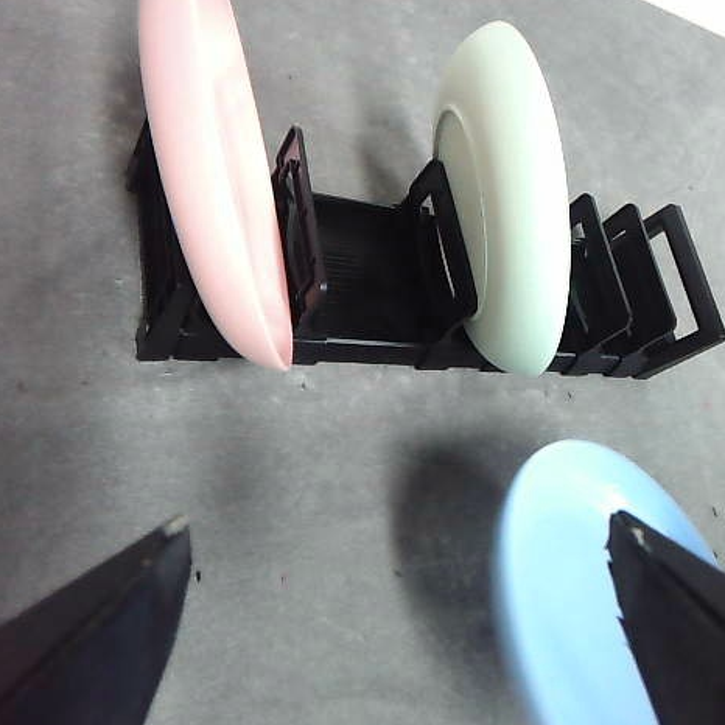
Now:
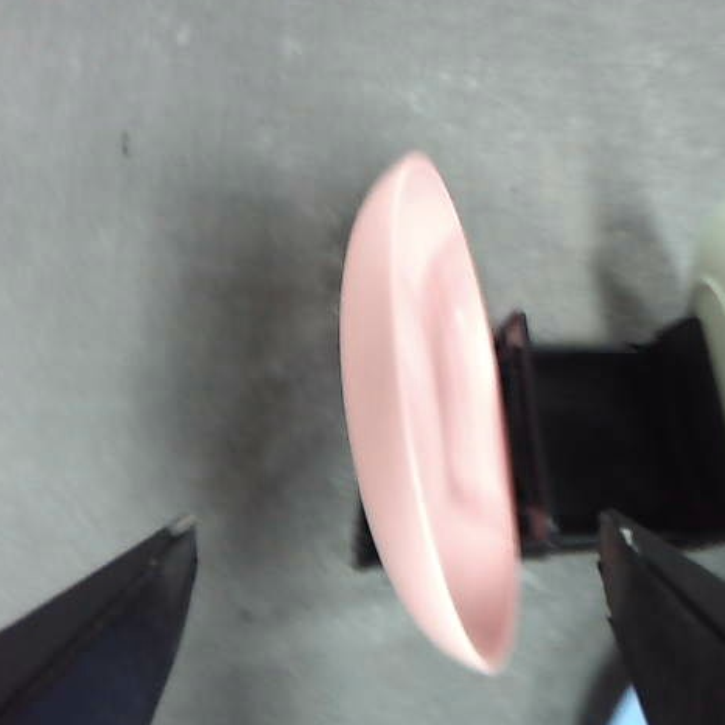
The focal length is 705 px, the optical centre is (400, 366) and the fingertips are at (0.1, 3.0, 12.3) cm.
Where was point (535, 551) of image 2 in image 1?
[308, 349]
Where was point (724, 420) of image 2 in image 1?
[459, 232]
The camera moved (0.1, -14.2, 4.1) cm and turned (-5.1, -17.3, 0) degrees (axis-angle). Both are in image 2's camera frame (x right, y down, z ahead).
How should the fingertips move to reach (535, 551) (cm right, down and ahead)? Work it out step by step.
In image 1: (308, 349)
Lens distortion: small
With the camera's turn undone = (308, 349) rotated by (5.1, 17.3, 0) degrees = (523, 285)
Parallax in y = 285 - 551 = -266 px
Pixels from centre = 285 - 366 = -81 px
Depth = (focal length * move down - pixels from centre * move ahead) / parallax = (705 * (-14.2) - (-81) * 4.1) / (-266) = (-10011 - (-332.1)) / (-266) = -9678.9 / (-266) = 36.4 cm
Right of the camera = (x - centre x) * depth / focal length = (535 - 400) * 36.4 / 705 = 7.0 cm
Down from the camera = (y - centre y) * depth / focal length = (551 - 366) * 36.4 / 705 = 9.6 cm
Offset = (right, down, depth) - fingertips = (7.0, 9.6, 36.4) - (0.1, 3.0, 12.3) = (6.9, 6.6, 24.1) cm
If I closed now, would that point be between the fingertips? no
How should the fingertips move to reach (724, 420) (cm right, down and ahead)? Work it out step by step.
In image 1: (459, 232)
Lens distortion: small
With the camera's turn undone = (459, 232) rotated by (5.1, 17.3, 0) degrees = (690, 152)
Parallax in y = 152 - 420 = -268 px
Pixels from centre = 152 - 366 = -214 px
Depth = (focal length * move down - pixels from centre * move ahead) / parallax = (705 * (-14.2) - (-214) * 4.1) / (-268) = (-10011 - (-877.4)) / (-268) = -9133.6 / (-268) = 34.1 cm
Right of the camera = (x - centre x) * depth / focal length = (724 - 400) * 34.1 / 705 = 15.7 cm
Down from the camera = (y - centre y) * depth / focal length = (420 - 366) * 34.1 / 705 = 2.6 cm
Offset = (right, down, depth) - fingertips = (15.7, 2.6, 34.1) - (0.1, 3.0, 12.3) = (15.6, -0.4, 21.8) cm
If I closed now, would that point be between the fingertips? no
